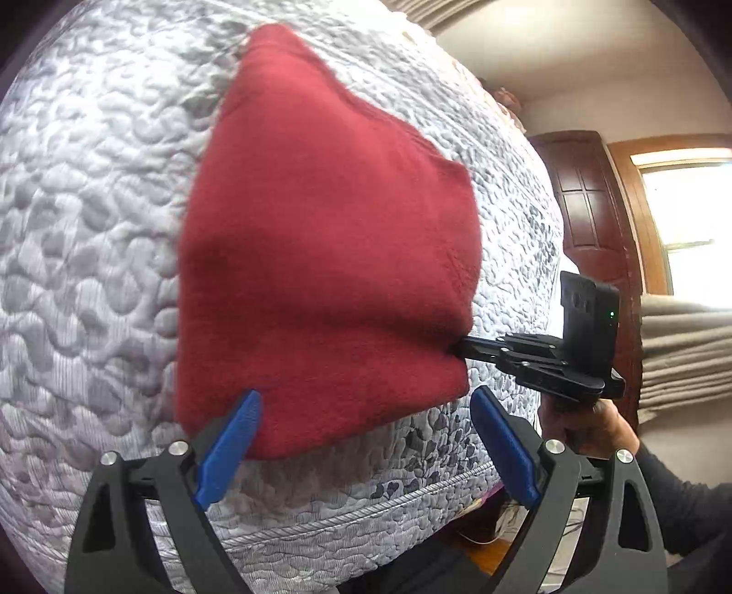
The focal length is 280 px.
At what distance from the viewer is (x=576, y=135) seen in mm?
1128

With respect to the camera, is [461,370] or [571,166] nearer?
[461,370]

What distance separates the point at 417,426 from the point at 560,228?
2.140 ft

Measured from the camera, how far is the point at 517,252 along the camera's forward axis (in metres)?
0.41

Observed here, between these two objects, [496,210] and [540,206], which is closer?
[496,210]

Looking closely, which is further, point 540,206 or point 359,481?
point 540,206

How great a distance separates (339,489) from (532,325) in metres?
0.45

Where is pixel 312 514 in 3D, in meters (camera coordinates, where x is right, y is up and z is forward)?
(-0.042, -0.163, 0.182)

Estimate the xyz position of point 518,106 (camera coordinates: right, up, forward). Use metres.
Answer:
(1.062, 1.426, 1.345)

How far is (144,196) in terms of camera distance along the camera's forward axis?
108 mm

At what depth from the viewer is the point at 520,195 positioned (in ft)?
1.40

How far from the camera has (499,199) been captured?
372 mm

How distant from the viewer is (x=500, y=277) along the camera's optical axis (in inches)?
14.43

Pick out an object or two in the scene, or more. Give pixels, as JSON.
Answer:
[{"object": "quilted mattress", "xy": [91, 206]}, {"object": "red knit garment", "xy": [320, 238]}]

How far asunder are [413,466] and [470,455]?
0.412 feet

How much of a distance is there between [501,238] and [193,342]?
15.93 inches

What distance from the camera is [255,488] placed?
153 millimetres

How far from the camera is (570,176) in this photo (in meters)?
1.19
